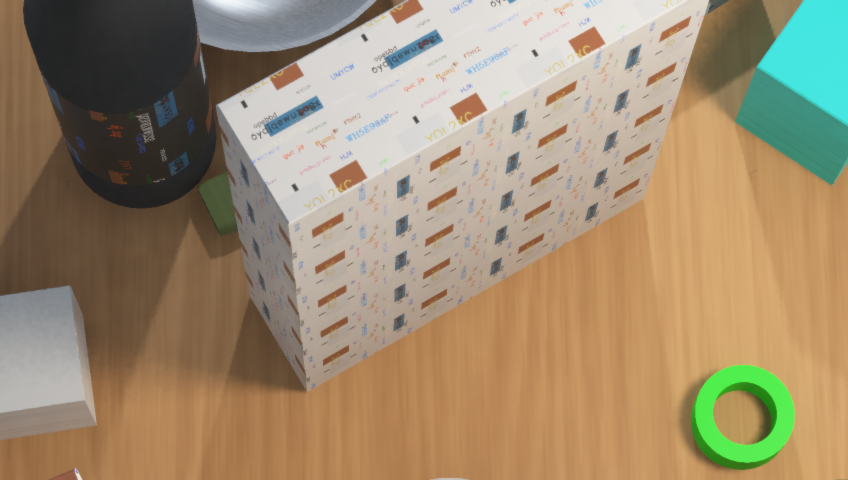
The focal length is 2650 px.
distance between the box @ (441, 158) and the point at (38, 414) ... 302 millimetres
distance between the point at (246, 181) and the point at (699, 371) ... 332 millimetres
distance between the point at (509, 14) and the point at (501, 90) ... 33 millimetres
distance between the point at (780, 122) and the point at (493, 220) ... 191 millimetres
front-most of the point at (501, 90), the point at (493, 220) ... the point at (501, 90)
excess range of the point at (699, 371) relative to the box @ (441, 158) ... 254 millimetres
the point at (780, 122) depth from viewpoint ... 1338 millimetres
shallower of the point at (509, 14) and the point at (38, 414) ... the point at (509, 14)
